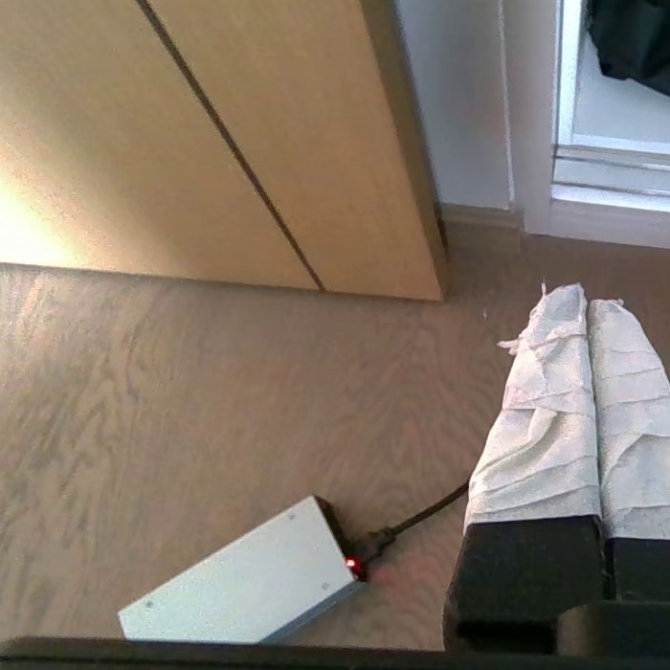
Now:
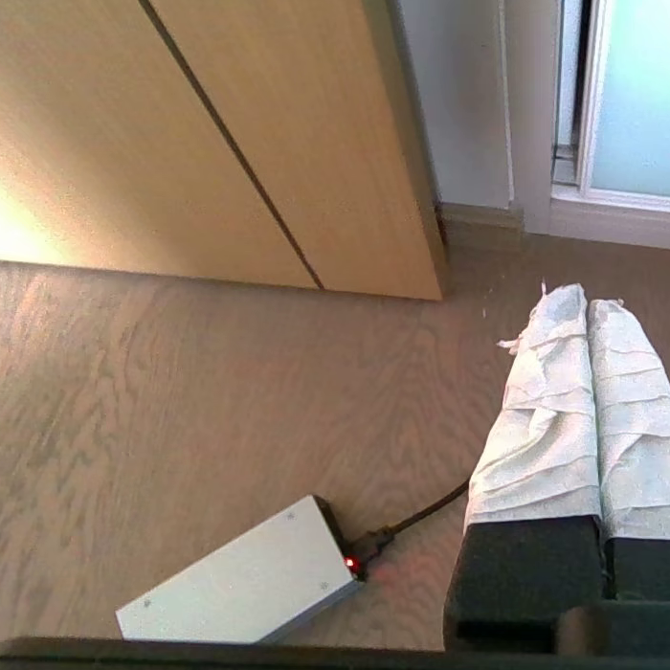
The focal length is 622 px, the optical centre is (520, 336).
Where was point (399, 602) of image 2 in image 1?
[400, 602]
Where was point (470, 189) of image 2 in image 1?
[470, 190]
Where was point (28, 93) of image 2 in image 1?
[29, 96]
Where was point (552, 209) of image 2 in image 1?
[552, 209]
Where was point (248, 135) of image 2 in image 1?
[248, 137]
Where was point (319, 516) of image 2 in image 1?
[320, 517]
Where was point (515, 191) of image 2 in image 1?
[515, 192]
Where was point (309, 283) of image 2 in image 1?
[310, 285]
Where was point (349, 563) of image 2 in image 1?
[350, 563]
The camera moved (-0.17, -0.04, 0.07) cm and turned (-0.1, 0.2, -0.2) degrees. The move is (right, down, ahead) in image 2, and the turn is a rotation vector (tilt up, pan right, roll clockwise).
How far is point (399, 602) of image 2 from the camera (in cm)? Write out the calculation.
In image 1: (400, 602)
Lens distortion: small
Corrected for the turn = (400, 602) rotated by (0.1, -0.2, 0.2) degrees = (397, 600)
Shift in x = 397 - 399 = -2 px, too small to triangulate
Depth by eye ~ 66.9 cm
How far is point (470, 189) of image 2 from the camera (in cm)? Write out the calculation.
In image 1: (470, 190)
Lens distortion: small
Corrected for the turn = (470, 190) rotated by (0.1, -0.2, 0.2) degrees = (468, 189)
Shift in x = 468 - 470 = -2 px, too small to triangulate
Depth by eye ~ 77.4 cm
